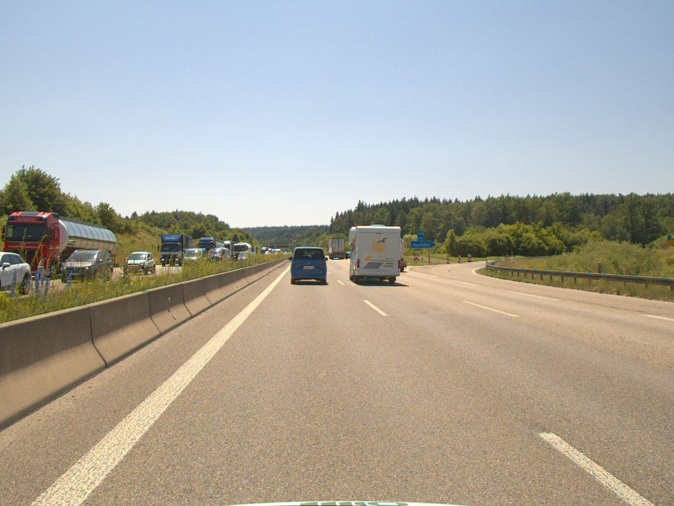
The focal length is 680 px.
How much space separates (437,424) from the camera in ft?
20.4

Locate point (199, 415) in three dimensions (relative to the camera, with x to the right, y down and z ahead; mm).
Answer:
(-1318, 1483, 6493)

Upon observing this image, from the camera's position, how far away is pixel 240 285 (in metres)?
29.0

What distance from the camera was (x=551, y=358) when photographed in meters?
10.4

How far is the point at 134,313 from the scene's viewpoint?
11.2 metres

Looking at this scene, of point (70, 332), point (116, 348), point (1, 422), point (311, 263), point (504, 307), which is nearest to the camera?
point (1, 422)

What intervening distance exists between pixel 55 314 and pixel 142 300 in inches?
167

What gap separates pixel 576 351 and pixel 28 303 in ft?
27.7

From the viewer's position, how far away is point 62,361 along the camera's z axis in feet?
25.2

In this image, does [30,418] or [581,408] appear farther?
[581,408]

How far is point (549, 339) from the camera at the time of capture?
12.8 meters

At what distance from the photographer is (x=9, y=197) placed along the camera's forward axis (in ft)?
244

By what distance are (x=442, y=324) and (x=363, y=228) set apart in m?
19.3

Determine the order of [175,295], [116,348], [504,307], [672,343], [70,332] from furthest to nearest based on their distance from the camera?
[504,307]
[175,295]
[672,343]
[116,348]
[70,332]

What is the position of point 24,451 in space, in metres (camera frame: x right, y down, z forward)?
(-2.43, 1.47, 5.22)

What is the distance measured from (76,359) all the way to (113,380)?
0.50m

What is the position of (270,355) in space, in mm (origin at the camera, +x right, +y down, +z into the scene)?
(-1022, 1491, 10404)

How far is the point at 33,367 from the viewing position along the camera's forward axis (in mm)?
6912

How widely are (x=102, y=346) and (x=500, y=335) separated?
25.1 ft

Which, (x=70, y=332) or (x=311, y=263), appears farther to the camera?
(x=311, y=263)

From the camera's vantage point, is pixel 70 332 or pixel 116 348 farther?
pixel 116 348

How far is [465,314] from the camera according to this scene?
1798 centimetres

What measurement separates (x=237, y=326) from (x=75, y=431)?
851 cm
